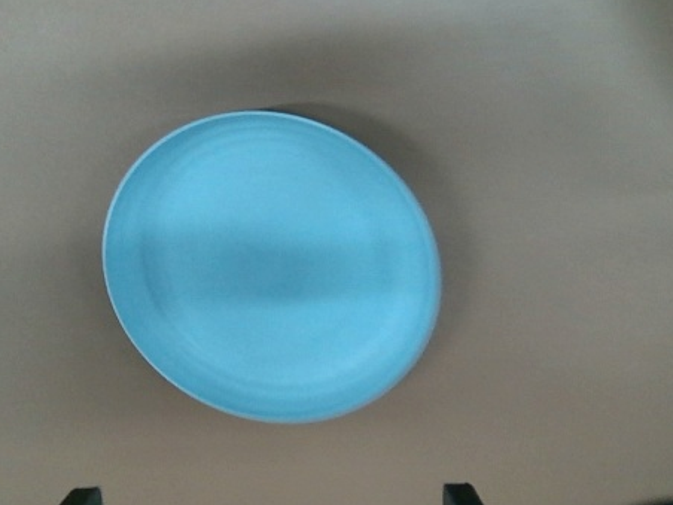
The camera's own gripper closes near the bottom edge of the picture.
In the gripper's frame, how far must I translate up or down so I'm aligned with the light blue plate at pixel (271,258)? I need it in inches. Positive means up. 2.0
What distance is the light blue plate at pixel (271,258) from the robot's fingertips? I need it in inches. 8.3
